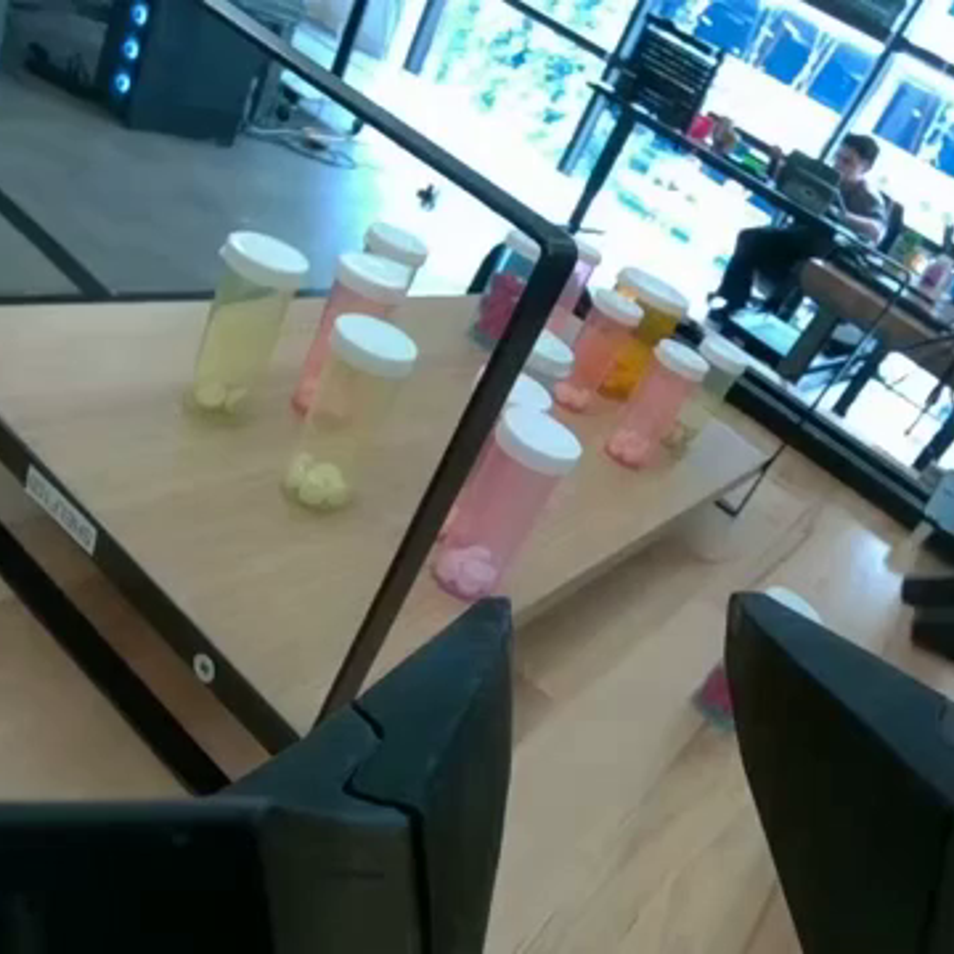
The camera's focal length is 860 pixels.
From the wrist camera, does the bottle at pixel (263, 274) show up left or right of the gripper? left
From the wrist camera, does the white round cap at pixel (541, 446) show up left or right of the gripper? left
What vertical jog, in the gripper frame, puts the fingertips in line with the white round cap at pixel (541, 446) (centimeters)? 2.3 down
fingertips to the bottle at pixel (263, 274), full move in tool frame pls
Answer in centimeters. 10.2 left, 2.5 up, 19.1 forward
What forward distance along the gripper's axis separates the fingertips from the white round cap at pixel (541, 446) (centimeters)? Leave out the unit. 15.3
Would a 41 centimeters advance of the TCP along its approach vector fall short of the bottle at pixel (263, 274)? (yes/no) no
